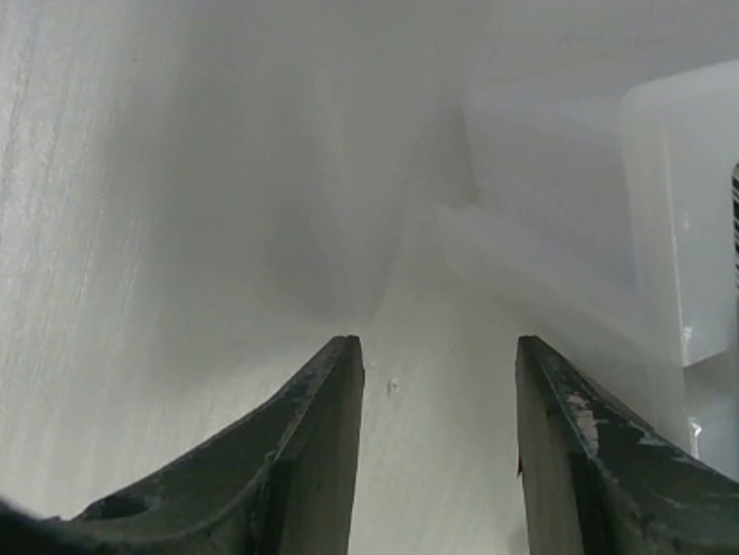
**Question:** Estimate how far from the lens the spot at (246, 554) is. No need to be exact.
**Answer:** Somewhere near 7cm.

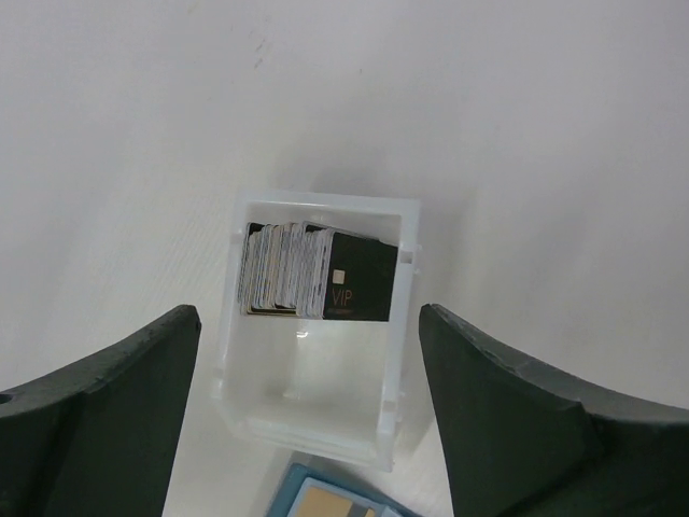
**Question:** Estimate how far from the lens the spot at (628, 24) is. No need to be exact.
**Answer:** Somewhere near 34cm.

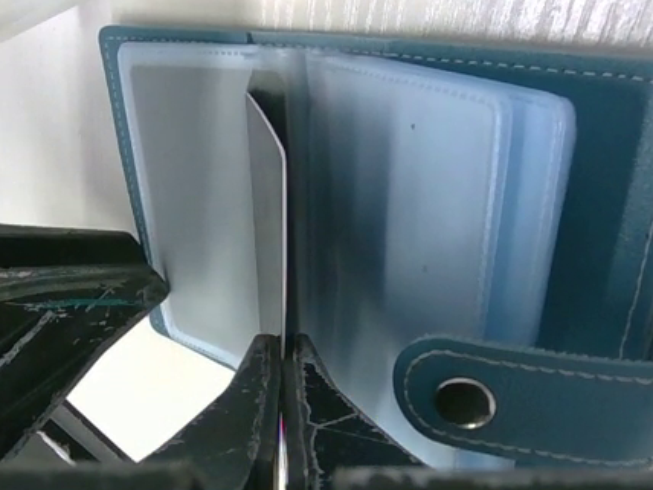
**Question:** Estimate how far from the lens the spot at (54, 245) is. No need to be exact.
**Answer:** Somewhere near 20cm.

